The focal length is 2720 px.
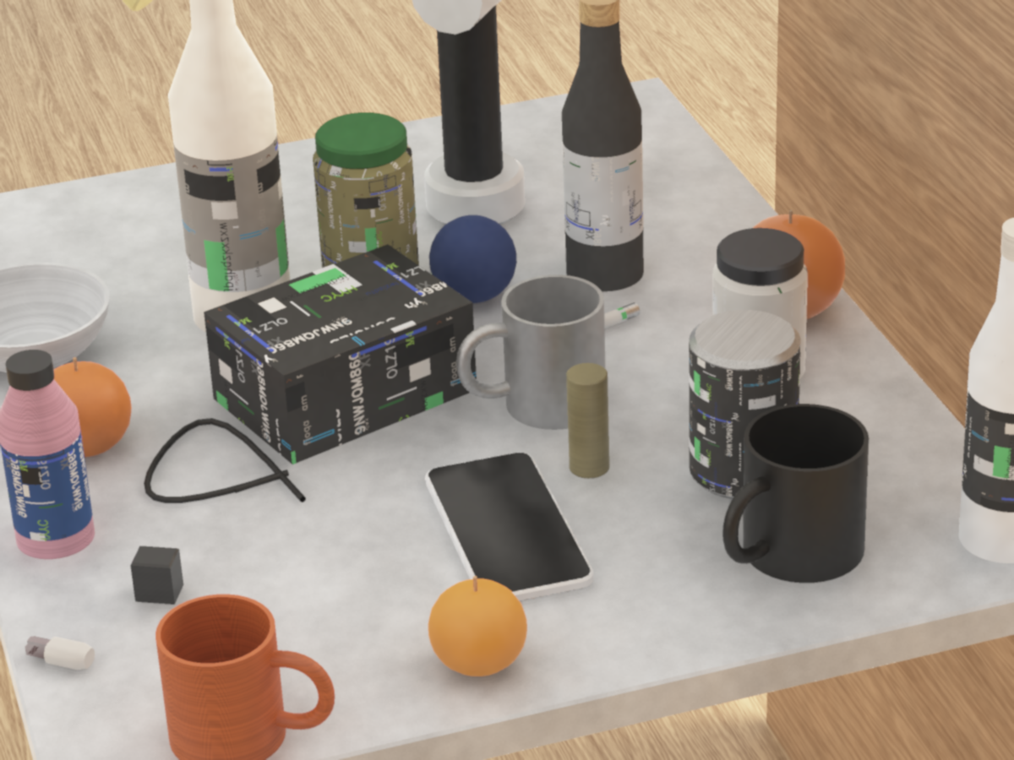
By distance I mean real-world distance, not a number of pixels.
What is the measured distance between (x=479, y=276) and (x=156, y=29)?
2460 mm

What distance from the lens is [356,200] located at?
2012 mm

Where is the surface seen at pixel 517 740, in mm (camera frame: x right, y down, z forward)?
(6, 220, 1657)

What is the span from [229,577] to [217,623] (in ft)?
0.469

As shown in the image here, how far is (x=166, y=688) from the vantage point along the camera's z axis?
63.00 inches

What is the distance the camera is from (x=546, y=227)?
2.168 meters

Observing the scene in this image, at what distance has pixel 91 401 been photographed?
6.137ft

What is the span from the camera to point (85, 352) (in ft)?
6.659

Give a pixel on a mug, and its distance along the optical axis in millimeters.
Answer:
[801, 503], 1718 millimeters

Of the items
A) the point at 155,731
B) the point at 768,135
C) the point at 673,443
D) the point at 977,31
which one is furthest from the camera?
the point at 768,135

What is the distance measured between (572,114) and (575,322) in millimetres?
209

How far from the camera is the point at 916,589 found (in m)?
1.740

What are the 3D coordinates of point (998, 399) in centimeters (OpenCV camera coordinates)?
(30.7, 1.2, 169.9)

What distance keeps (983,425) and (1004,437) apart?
0.016 m

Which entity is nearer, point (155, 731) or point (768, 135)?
point (155, 731)

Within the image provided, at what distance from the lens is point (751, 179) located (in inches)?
152.21

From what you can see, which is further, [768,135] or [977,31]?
[768,135]

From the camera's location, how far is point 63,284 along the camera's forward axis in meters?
2.058
